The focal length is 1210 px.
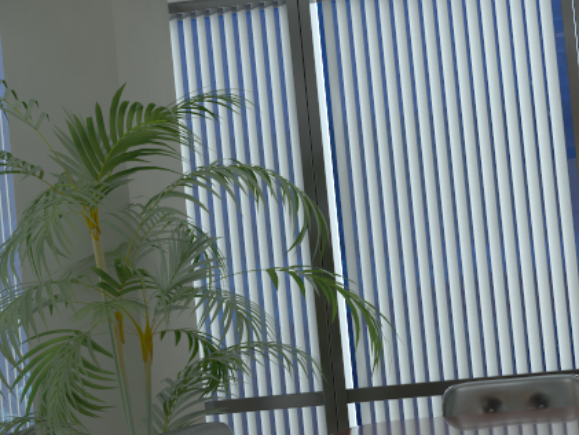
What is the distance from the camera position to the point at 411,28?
22.3 feet

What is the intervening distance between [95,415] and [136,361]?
0.53 metres

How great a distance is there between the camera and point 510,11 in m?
6.66

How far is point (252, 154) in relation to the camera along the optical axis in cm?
702

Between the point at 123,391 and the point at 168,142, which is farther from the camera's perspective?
the point at 168,142

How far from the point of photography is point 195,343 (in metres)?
5.65

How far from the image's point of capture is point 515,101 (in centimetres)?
659

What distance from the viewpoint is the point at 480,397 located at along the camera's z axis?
5.26 m

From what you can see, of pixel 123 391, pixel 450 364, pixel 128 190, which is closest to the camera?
pixel 123 391

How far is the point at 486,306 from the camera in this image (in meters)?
6.61

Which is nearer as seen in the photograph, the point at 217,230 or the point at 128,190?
the point at 128,190

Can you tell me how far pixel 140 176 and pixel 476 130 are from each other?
1847mm

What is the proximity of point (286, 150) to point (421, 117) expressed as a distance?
81 cm

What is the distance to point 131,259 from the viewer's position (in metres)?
5.88

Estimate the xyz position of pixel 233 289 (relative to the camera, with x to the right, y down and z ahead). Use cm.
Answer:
(-32, 42, 705)

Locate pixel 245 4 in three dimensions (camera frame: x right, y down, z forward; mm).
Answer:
(-239, -1193, 6953)

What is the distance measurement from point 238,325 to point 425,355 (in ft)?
7.26

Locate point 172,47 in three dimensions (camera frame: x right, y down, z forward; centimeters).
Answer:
(-66, -98, 718)

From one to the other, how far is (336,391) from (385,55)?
6.22 feet

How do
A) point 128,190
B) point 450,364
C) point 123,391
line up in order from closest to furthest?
point 123,391 < point 128,190 < point 450,364

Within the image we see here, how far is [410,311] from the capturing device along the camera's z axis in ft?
22.1

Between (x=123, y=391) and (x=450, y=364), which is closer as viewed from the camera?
(x=123, y=391)

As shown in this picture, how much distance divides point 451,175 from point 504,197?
12.8 inches
